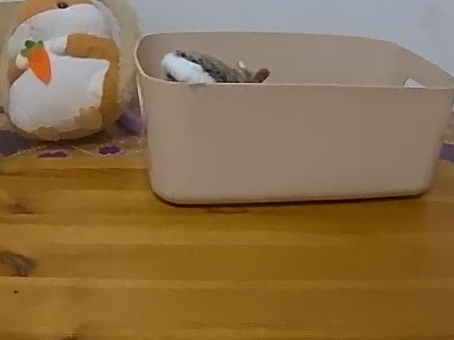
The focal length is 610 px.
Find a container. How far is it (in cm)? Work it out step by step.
Position in the image: (295, 146)
Opposite edges: (141, 118), (449, 118)
Span in the image = 449 - 141 = 308 px
Actual span ~ 27.6 cm
Depth = focal length * actual span / span in the image = 610 * 27.6 / 308 = 54.7 cm
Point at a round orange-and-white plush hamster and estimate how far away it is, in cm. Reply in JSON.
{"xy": [63, 72], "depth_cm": 60.0}
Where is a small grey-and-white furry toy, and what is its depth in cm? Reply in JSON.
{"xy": [210, 66], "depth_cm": 47.7}
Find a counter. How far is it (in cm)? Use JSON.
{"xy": [214, 293], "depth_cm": 43.8}
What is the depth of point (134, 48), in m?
0.631
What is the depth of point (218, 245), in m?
0.494
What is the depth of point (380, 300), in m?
0.440
